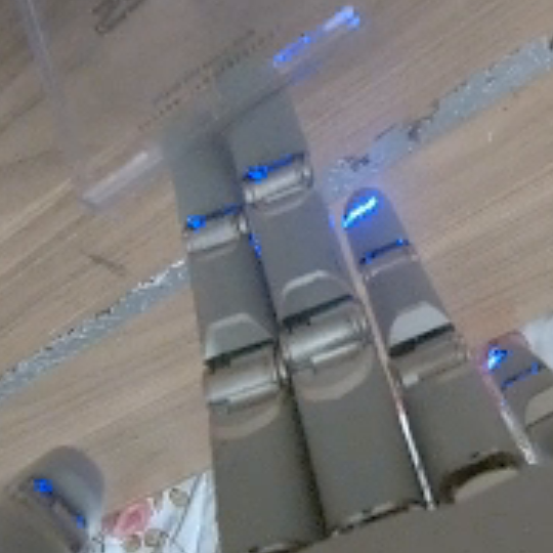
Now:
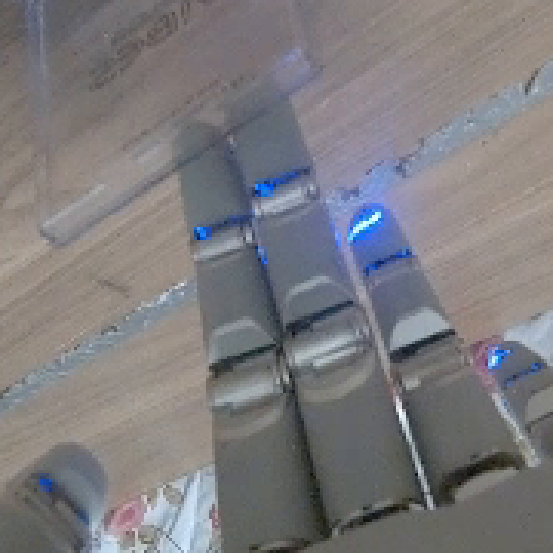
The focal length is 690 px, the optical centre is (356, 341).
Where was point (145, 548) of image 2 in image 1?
[150, 552]
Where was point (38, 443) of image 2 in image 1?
[35, 439]
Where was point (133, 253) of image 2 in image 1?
[126, 225]
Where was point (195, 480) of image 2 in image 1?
[201, 482]
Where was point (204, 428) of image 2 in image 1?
[203, 426]
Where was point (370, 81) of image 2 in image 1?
[379, 28]
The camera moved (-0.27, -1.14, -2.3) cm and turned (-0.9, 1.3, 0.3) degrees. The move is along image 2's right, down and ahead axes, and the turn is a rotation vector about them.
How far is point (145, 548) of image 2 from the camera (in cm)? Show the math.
Match in image 1: (150, 552)
Lens distortion: small, but non-square pixels can throw off triangulation
Depth by eye ≈ 65.9 cm
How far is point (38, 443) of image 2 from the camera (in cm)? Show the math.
Match in image 1: (35, 439)
Lens distortion: small, but non-square pixels can throw off triangulation
Depth by eye ≈ 46.0 cm
